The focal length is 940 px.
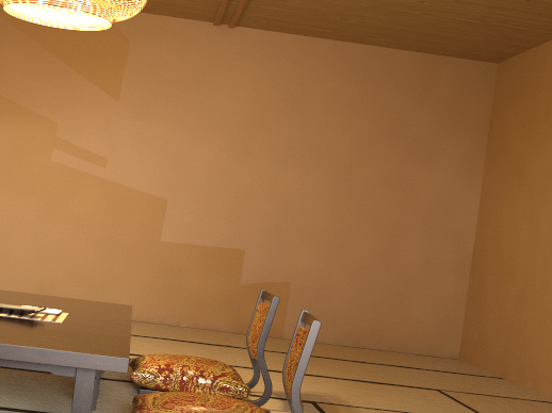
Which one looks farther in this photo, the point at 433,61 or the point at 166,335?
the point at 433,61

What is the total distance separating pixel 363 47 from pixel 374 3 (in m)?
1.33

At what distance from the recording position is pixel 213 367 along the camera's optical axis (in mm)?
4536

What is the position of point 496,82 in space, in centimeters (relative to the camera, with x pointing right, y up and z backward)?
(182, 103, -809)

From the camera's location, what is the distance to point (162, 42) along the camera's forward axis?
7705 mm

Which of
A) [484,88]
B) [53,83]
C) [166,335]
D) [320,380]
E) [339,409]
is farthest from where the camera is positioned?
[484,88]

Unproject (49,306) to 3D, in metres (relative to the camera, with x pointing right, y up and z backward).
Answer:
(-1.09, -0.48, -4.47)

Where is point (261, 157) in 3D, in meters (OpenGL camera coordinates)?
(-0.12, 0.41, -7.81)

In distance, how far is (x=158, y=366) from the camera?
441 centimetres

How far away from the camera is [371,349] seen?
788 centimetres

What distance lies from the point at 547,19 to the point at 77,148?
3.66 metres

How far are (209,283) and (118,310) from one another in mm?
3034

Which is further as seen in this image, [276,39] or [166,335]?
[276,39]

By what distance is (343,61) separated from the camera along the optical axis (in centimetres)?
792

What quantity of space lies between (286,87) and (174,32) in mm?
1019

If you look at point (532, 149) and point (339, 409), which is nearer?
point (339, 409)

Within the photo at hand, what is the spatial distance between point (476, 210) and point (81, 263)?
10.9 feet

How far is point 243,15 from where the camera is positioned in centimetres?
739

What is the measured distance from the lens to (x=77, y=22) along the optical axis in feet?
14.7

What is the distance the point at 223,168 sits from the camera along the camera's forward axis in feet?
25.5

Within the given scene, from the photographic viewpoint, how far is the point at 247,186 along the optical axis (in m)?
7.79

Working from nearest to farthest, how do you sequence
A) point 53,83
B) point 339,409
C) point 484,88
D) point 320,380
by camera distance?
1. point 339,409
2. point 320,380
3. point 53,83
4. point 484,88

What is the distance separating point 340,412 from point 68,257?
3.57 meters
